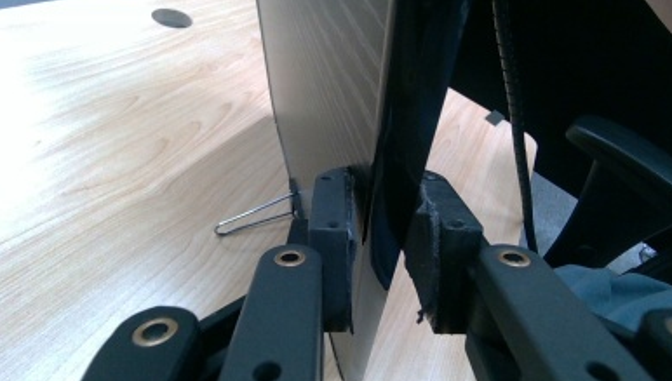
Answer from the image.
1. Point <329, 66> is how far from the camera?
approximately 0.126 m
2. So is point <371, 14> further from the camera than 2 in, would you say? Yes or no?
yes
